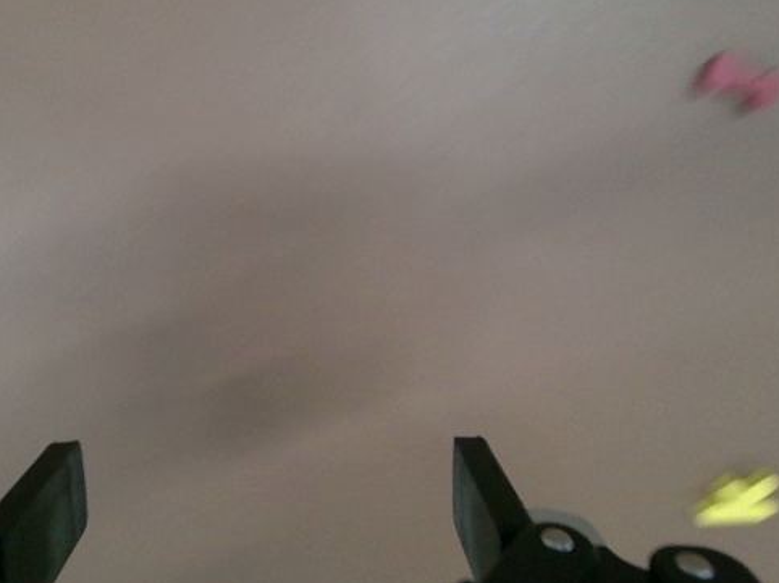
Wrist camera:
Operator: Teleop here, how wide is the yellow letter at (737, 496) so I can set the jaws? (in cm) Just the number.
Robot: 3.9
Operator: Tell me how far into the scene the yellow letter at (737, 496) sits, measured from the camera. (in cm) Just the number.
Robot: 31.9
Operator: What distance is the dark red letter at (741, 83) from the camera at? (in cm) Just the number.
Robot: 28.8
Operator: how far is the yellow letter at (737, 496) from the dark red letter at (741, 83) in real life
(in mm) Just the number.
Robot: 209
